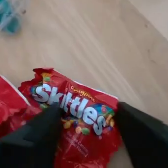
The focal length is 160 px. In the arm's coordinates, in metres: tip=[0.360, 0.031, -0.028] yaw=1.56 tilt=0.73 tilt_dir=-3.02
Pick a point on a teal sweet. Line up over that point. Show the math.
Teal sweet: pixel (3, 9)
Spot straight below the gripper: (89, 107)
Error right in the image ≈ -0.059 m
Error up in the image ≈ 0.065 m
Image right, in the arm's axes = (cos(yaw), sin(yaw)) = (cos(1.56), sin(1.56)) = (0.011, 1.000)
Image up, in the arm's axes = (-sin(yaw), cos(yaw)) = (-1.000, 0.011)
Move = error right * image right + error up * image up = -0.059 * (0.011, 1.000) + 0.065 * (-1.000, 0.011) = (-0.066, -0.058) m
Goal = tip + move = (0.360, 0.031) + (-0.066, -0.058) = (0.294, -0.027) m
Distance to move = sqrt((-0.066)^2 + (-0.058)^2) = 0.088 m
Lined up already (within 0.02 m)? 0.088 >= 0.02, so no
